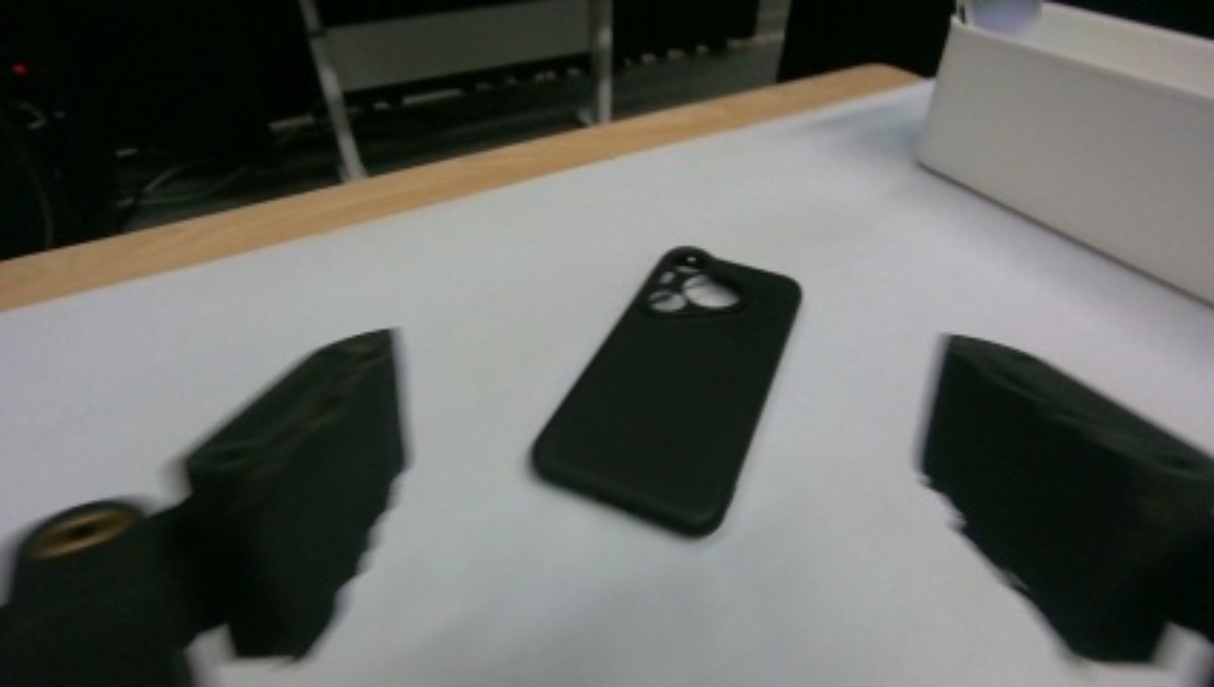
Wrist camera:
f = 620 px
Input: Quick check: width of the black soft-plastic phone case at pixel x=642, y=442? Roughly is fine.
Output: around 7 centimeters
